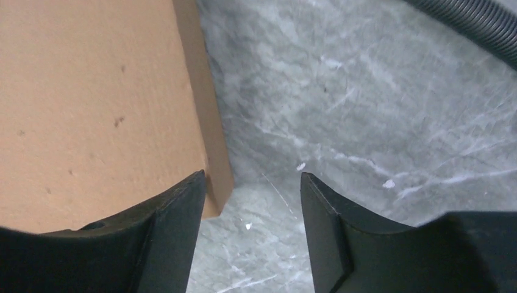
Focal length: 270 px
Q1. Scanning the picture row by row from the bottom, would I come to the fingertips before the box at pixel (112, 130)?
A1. Yes.

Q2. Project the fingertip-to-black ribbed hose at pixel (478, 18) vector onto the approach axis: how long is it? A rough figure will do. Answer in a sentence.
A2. I'd say 0.10 m.

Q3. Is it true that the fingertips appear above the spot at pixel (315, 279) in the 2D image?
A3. Yes.

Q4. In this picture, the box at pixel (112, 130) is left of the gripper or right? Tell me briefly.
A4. Left, that's it.

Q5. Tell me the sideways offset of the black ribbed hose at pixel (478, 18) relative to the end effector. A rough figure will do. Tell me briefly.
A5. Something like 0.15 m to the right.

